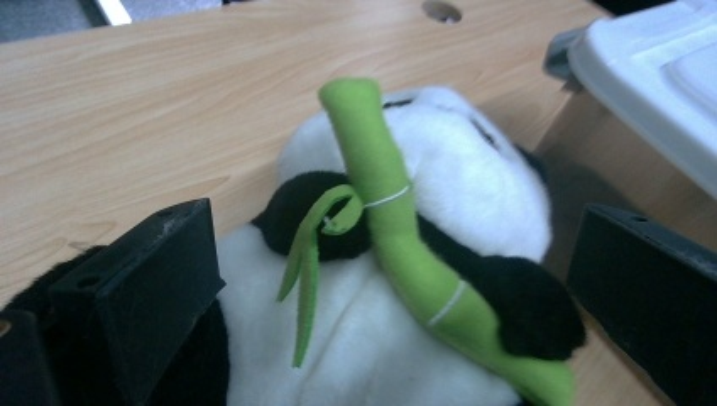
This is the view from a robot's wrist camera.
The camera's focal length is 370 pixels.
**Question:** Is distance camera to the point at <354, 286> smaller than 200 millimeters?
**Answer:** yes

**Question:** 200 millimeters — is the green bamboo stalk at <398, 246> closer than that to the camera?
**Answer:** yes

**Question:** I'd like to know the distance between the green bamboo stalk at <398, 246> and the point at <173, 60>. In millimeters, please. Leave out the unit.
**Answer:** 290

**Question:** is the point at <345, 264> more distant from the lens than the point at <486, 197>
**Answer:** no

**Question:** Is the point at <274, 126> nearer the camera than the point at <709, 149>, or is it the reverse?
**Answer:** point at <709, 149>

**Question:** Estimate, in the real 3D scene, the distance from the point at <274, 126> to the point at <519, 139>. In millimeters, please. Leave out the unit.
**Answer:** 211

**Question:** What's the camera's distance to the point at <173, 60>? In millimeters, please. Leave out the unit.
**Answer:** 309

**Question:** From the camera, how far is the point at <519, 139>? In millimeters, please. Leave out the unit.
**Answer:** 324

